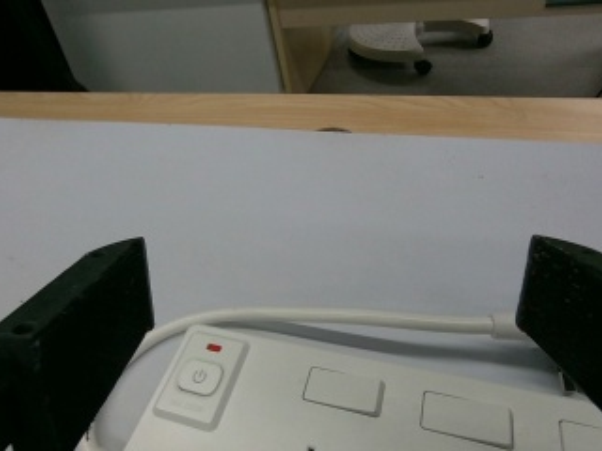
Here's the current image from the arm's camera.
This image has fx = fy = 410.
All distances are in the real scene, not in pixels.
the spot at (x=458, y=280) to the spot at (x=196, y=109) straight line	33 cm
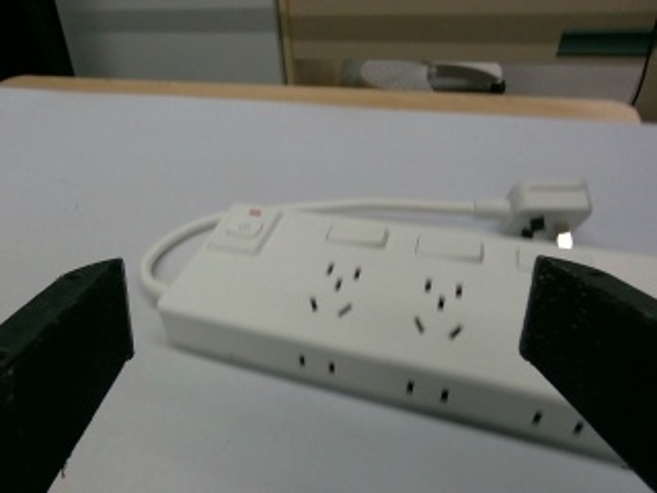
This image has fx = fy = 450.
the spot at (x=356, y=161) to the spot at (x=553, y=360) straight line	26 cm
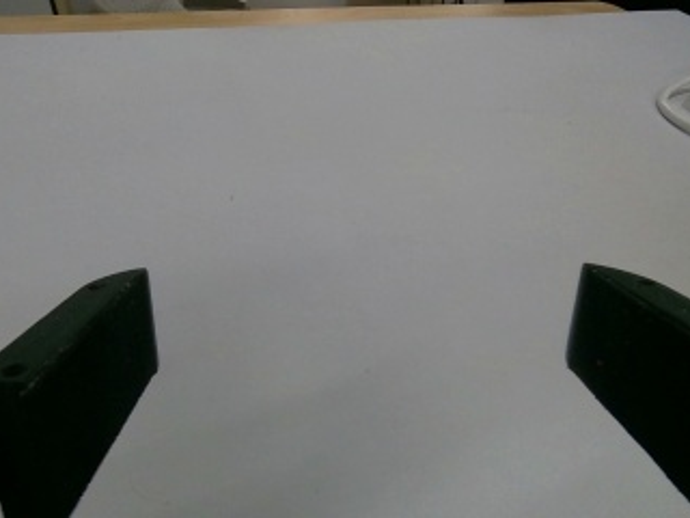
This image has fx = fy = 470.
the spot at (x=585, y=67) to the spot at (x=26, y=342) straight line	50 cm
